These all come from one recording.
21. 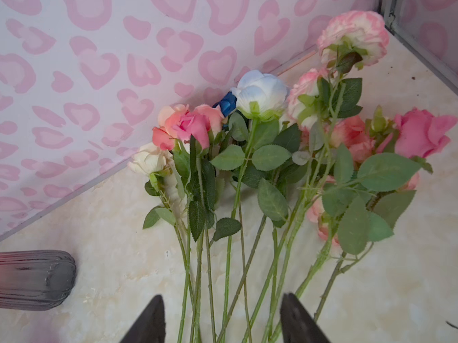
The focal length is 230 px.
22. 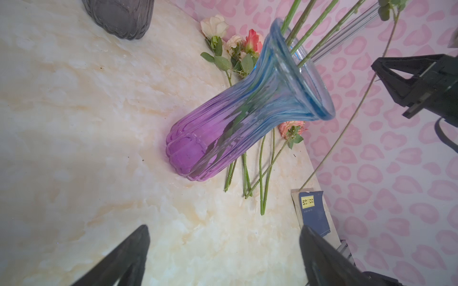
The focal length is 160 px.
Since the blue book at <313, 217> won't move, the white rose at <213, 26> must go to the right in the image to meet it.
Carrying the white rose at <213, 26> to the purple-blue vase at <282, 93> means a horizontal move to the right in the frame.
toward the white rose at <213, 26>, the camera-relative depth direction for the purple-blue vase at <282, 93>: farther
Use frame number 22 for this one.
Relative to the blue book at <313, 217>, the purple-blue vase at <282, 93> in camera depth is closer.
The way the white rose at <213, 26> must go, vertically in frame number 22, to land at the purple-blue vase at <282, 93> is down.
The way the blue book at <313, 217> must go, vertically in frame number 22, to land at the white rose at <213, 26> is up.
